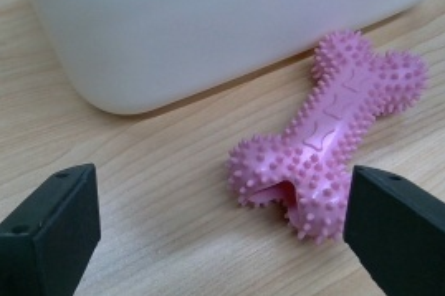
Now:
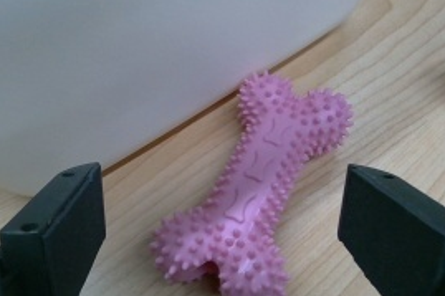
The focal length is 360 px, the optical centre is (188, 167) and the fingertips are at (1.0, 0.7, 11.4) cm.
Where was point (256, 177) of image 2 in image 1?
[335, 115]
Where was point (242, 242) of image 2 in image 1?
[320, 165]
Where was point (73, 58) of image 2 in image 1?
out of view
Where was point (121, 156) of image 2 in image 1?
[198, 89]
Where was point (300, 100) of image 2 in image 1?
[379, 56]
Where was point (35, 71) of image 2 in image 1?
out of view
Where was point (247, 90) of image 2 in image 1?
[327, 43]
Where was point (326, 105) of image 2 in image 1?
[406, 63]
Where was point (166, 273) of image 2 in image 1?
[242, 187]
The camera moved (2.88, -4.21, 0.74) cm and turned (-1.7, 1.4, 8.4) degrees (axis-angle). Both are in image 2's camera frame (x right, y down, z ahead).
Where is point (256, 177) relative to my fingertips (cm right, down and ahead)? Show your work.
Same point in image 1: (335, 115)
Lens distortion: small
With the camera's turn undone = (335, 115) rotated by (1.7, -1.4, -8.4) degrees = (316, 84)
Disparity in y = 84 - 177 = -93 px
Pixels from centre = 84 - 167 = -83 px
Depth = (focal length * move down - pixels from centre * move ahead) / disparity = (360 * (-4.21) - (-83) * 0.74) / (-93) = (-1515.6 - (-61.42)) / (-93) = -1454.18 / (-93) = 15.6 cm
Right of the camera = (x - centre x) * depth / focal length = (256 - 188) * 15.6 / 360 = 2.9 cm
Down from the camera = (y - centre y) * depth / focal length = (177 - 167) * 15.6 / 360 = 0.4 cm
Offset = (right, down, depth) - fingertips = (2.9, 0.4, 15.6) - (1.0, 0.7, 11.4) = (1.9, -0.3, 4.2) cm
Between the fingers? no
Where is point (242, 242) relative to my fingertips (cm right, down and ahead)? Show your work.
Same point in image 1: (320, 165)
Lens distortion: small
With the camera's turn undone = (320, 165) rotated by (1.7, -1.4, -8.4) degrees = (308, 136)
Disparity in y = 136 - 242 = -106 px
Pixels from centre = 136 - 167 = -31 px
Depth = (focal length * move down - pixels from centre * move ahead) / disparity = (360 * (-4.21) - (-31) * 0.74) / (-106) = (-1515.6 - (-22.94)) / (-106) = -1492.66 / (-106) = 14.1 cm
Right of the camera = (x - centre x) * depth / focal length = (242 - 188) * 14.1 / 360 = 2.1 cm
Down from the camera = (y - centre y) * depth / focal length = (242 - 167) * 14.1 / 360 = 2.9 cm
Offset = (right, down, depth) - fingertips = (2.1, 2.9, 14.1) - (1.0, 0.7, 11.4) = (1.1, 2.2, 2.7) cm
Between the fingers? no
